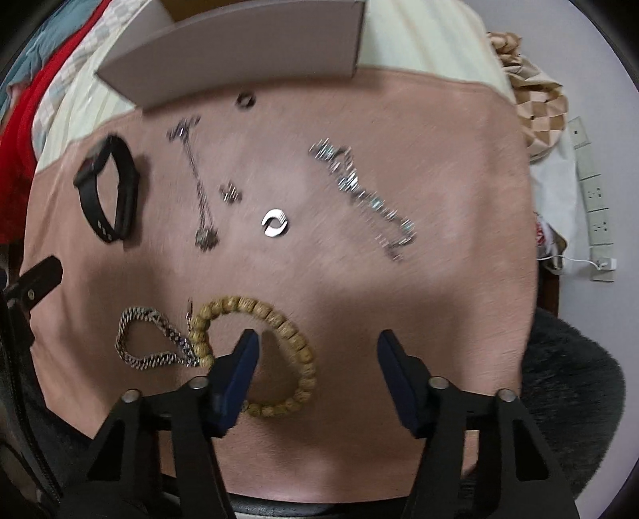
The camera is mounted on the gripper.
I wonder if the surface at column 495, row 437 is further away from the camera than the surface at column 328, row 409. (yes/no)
no

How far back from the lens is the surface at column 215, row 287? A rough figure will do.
13 centimetres

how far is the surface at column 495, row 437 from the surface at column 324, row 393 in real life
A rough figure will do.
10 centimetres

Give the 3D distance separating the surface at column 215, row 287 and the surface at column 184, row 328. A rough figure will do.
4 centimetres

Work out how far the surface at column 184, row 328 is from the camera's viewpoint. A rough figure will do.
13 centimetres

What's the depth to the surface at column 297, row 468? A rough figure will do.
13 centimetres

